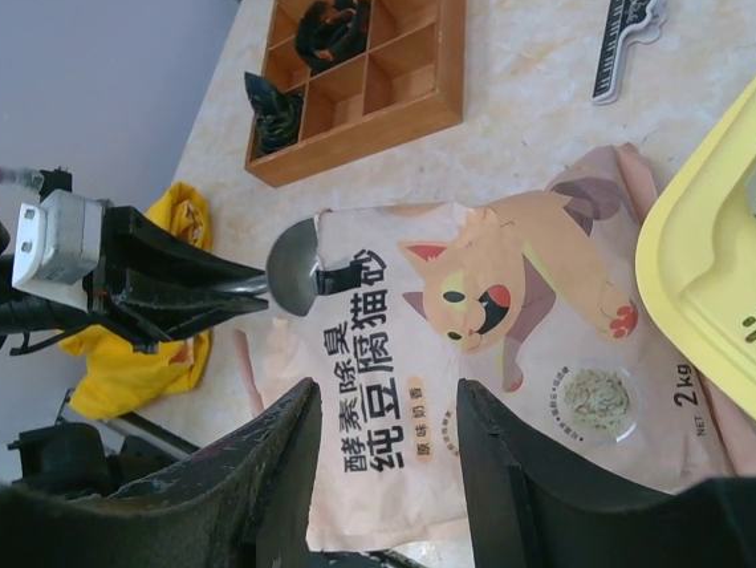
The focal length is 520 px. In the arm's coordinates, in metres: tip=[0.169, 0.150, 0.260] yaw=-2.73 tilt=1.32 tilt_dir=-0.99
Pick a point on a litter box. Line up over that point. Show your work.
Litter box: at (723, 260)
Spot straight below the gripper: (603, 469)
Error right in the picture ≈ 0.093 m
Error up in the picture ≈ 0.084 m
Picture right, in the arm's axes = (cos(yaw), sin(yaw)) = (cos(-2.73), sin(-2.73)) = (-0.916, -0.400)
Picture up, in the arm's axes = (-sin(yaw), cos(yaw)) = (0.400, -0.916)
Move = error right × picture right + error up × picture up = 0.093 × (-0.916, -0.400) + 0.084 × (0.400, -0.916) = (-0.052, -0.114) m
Goal = tip + move = (0.169, 0.150) + (-0.052, -0.114) = (0.117, 0.036) m
Distance to move = √((-0.052)² + (-0.114)²) = 0.125 m
Already lined up (within 0.02 m)? 0.125 ≥ 0.02, so no
